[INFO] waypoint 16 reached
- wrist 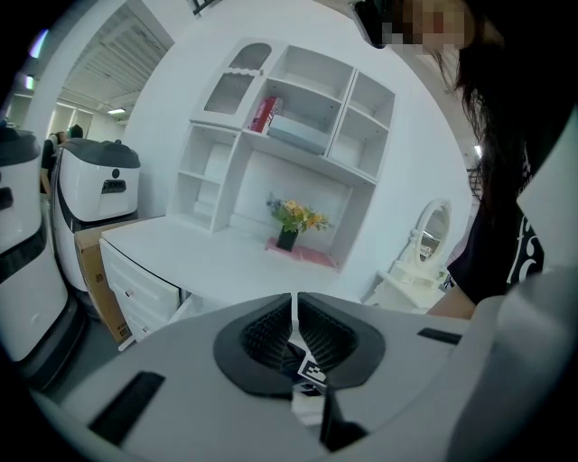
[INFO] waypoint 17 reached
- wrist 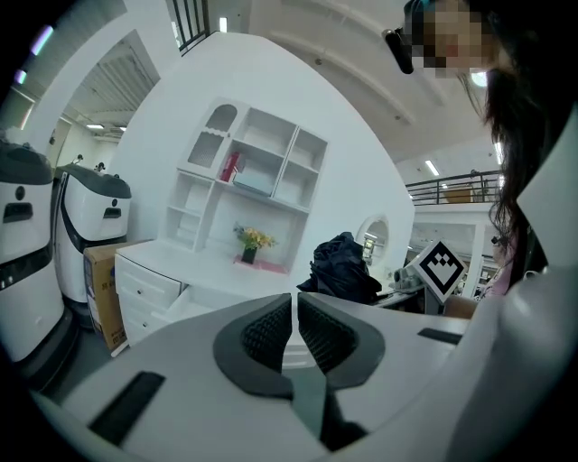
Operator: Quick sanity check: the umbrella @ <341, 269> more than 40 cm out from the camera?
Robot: no
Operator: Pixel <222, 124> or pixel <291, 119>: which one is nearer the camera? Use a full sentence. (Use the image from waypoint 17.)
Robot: Of pixel <222, 124> and pixel <291, 119>, the lower depth value goes to pixel <222, 124>.
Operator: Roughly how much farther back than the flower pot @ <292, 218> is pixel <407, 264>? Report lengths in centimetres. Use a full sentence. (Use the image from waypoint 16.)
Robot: The additional distance from the camera to pixel <407, 264>, beyond the flower pot @ <292, 218>, is 35.9 cm.
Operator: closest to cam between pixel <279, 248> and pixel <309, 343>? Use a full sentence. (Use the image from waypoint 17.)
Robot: Weighing pixel <279, 248> against pixel <309, 343> for camera distance, the nearer is pixel <309, 343>.
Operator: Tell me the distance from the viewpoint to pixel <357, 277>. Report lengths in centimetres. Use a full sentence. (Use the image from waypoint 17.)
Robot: The distance from the camera to pixel <357, 277> is 17.4 cm.
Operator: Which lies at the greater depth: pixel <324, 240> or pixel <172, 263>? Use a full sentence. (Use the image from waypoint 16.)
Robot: Of pixel <324, 240> and pixel <172, 263>, the camera is farther from pixel <324, 240>.
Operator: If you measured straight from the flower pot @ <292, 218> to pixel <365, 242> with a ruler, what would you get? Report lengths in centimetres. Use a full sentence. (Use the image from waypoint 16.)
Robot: From the flower pot @ <292, 218> to pixel <365, 242> it is 64.4 cm.
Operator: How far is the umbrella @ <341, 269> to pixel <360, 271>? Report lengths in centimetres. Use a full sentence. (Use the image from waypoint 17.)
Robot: The segment joining the umbrella @ <341, 269> and pixel <360, 271> has a length of 2.7 cm.
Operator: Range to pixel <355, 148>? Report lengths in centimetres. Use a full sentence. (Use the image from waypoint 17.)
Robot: The distance from the camera to pixel <355, 148> comes out to 135.0 cm.
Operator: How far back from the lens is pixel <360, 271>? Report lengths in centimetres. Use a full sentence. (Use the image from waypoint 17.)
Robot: The depth at pixel <360, 271> is 17.5 cm.
